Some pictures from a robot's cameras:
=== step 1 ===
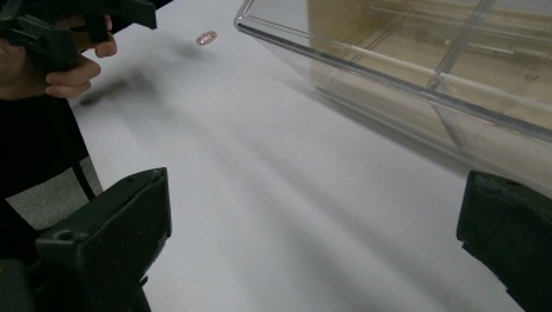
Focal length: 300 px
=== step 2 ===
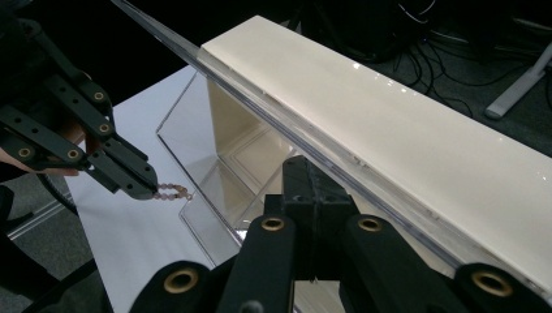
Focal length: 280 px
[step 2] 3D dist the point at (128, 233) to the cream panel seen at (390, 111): 0.430 m
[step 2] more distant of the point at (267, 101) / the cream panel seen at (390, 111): the point at (267, 101)
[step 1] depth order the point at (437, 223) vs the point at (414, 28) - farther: the point at (414, 28)
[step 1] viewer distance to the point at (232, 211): 0.198 m
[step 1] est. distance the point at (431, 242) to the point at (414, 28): 0.187 m
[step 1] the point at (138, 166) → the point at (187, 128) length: 0.052 m
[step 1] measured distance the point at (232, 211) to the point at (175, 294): 0.058 m
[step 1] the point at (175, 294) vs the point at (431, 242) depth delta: 0.030 m
